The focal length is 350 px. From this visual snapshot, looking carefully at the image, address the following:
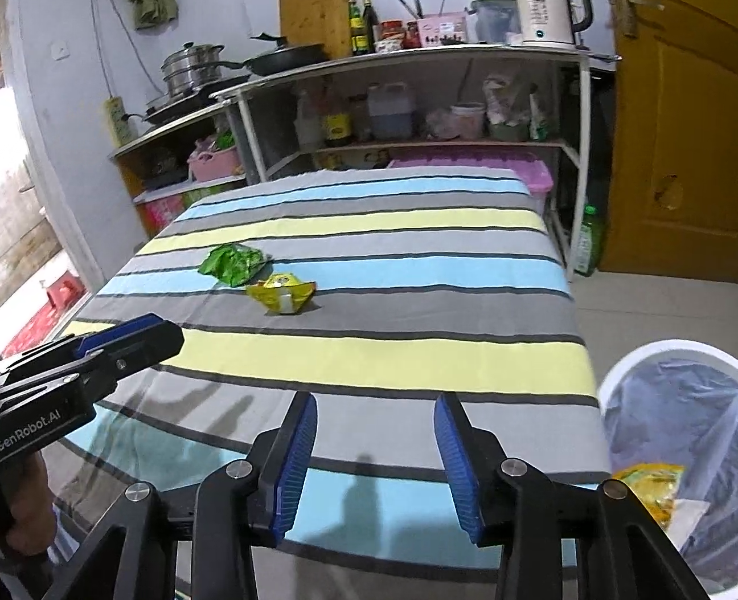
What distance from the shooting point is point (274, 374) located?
0.237 metres

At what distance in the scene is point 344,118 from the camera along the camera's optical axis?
1170 millimetres

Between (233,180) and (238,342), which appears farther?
(233,180)

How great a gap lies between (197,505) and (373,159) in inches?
53.97

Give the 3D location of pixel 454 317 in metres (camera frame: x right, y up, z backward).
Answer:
(0.063, -0.013, -0.251)

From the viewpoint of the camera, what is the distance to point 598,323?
34.23 inches

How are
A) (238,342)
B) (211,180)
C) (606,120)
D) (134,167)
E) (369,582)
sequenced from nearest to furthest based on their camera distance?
(369,582) → (238,342) → (606,120) → (211,180) → (134,167)

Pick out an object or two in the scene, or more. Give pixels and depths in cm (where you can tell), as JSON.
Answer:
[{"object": "green wrapper", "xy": [232, 263], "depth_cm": 33.7}, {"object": "white bin", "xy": [717, 576]}, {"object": "desk", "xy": [375, 354], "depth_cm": 23.6}, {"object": "yellow packet", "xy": [651, 482], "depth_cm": 22.0}, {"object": "yellow wrapper", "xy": [283, 292], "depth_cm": 26.8}]

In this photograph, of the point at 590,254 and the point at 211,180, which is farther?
the point at 211,180

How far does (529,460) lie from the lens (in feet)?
0.509

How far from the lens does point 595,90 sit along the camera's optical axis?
2.863 ft

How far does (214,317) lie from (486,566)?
29.0cm

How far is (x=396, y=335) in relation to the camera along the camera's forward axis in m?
0.247

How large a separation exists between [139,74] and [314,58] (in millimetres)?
934

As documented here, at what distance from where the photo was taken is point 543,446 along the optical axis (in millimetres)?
160

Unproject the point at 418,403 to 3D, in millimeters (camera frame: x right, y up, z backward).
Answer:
(29, -61, -199)

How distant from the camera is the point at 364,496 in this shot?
0.158m

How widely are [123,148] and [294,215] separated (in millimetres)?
1218
